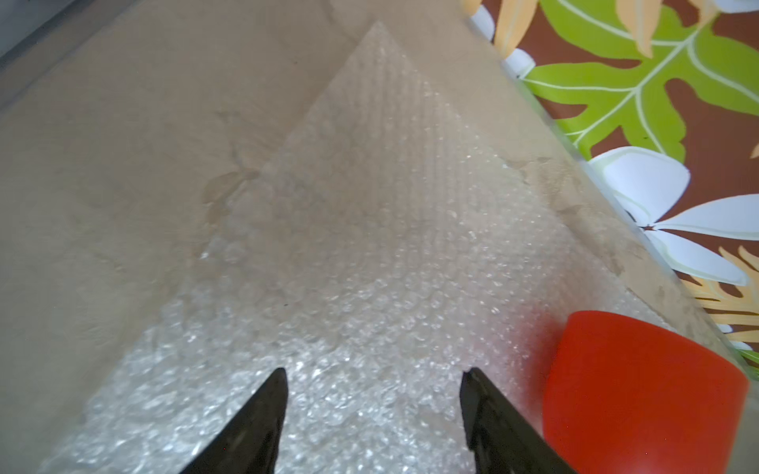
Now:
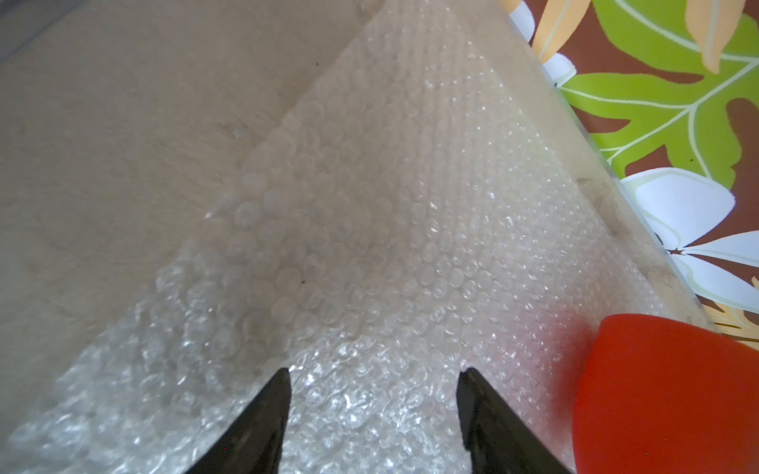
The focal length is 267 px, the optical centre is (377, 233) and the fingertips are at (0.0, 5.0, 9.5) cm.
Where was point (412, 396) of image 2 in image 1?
[386, 395]
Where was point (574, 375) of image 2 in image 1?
[544, 369]
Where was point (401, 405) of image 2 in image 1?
[377, 403]
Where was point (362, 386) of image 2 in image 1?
[341, 389]
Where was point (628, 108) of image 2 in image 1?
[584, 94]
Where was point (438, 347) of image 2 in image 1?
[410, 352]
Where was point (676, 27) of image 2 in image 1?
[610, 20]
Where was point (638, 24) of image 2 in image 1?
[579, 18]
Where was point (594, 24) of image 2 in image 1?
[543, 21]
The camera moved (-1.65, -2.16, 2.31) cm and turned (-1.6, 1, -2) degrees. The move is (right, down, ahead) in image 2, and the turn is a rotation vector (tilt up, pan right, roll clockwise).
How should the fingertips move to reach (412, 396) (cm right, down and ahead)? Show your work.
In image 1: (386, 395)
Lens distortion: small
Without the rotation = (386, 395) rotated by (1.6, -1, 2) degrees = (376, 385)
Disparity in x = 376 - 412 = -36 px
Pixels from centre = 376 - 377 = -1 px
Depth = (focal length * move right - pixels from centre * move ahead) / disparity = (267 * (-1.65) - (-1) * 2.31) / (-36) = (-440.55 - (-2.31)) / (-36) = -438.24 / (-36) = 12.2 cm
Right of the camera ≈ 1.6 cm
Down from the camera ≈ 7.0 cm
Offset = (right, down, depth) - fingertips = (1.6, 7.0, 12.2) - (0.0, 5.0, 9.5) = (1.6, 2.0, 2.7) cm
Would the fingertips close on that exact spot? no
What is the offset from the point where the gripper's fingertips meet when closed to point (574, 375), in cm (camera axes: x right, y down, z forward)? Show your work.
In image 1: (544, 369)
Lens distortion: small
Without the rotation = (544, 369) rotated by (1.6, -1, 2) degrees = (531, 364)
Disparity in x = 531 - 574 = -43 px
Pixels from centre = 531 - 377 = 154 px
Depth = (focal length * move right - pixels from centre * move ahead) / disparity = (267 * (-1.65) - 154 * 2.31) / (-43) = (-440.55 - 355.74) / (-43) = -796.29 / (-43) = 18.5 cm
Right of the camera ≈ 13.7 cm
Down from the camera ≈ 9.2 cm
Offset = (right, down, depth) - fingertips = (13.7, 9.2, 18.5) - (0.0, 5.0, 9.5) = (13.7, 4.2, 9.0) cm
Would the fingertips close on that exact spot? no
